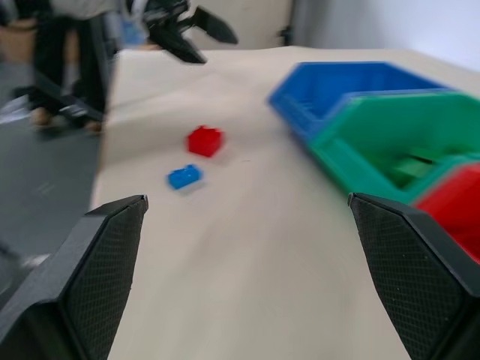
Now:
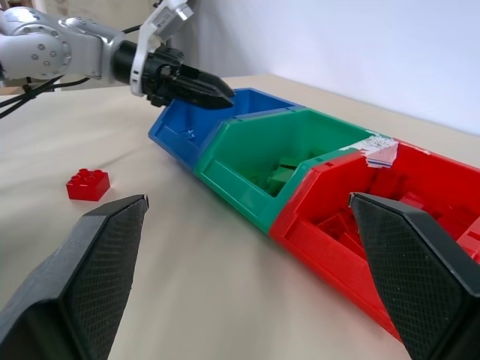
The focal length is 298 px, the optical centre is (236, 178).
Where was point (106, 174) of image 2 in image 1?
[221, 133]
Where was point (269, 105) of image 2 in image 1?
[407, 84]
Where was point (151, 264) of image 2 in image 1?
[253, 231]
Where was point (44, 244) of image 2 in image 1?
[162, 189]
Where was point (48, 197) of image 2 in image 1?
[170, 147]
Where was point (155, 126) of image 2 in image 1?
[276, 93]
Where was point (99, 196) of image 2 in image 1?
[212, 153]
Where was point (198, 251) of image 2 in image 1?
[302, 230]
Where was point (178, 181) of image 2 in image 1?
[290, 153]
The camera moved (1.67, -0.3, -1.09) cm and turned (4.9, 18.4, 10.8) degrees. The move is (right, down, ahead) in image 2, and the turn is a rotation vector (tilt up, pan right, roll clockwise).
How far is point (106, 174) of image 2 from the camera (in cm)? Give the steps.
Same point in image 1: (221, 133)
Lens distortion: small
With the camera's turn undone = (221, 133) rotated by (-4.9, -18.4, -10.8) degrees = (115, 170)
Shift in x = 115 - 106 = 9 px, too small to triangulate
Estimated depth ~ 31.9 cm
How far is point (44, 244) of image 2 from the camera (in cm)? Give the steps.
Same point in image 1: (162, 189)
Lens distortion: small
With the camera's turn undone = (162, 189) rotated by (-4.9, -18.4, -10.8) degrees = (53, 244)
Shift in x = 53 - 44 = 9 px, too small to triangulate
Estimated depth ~ 24.4 cm
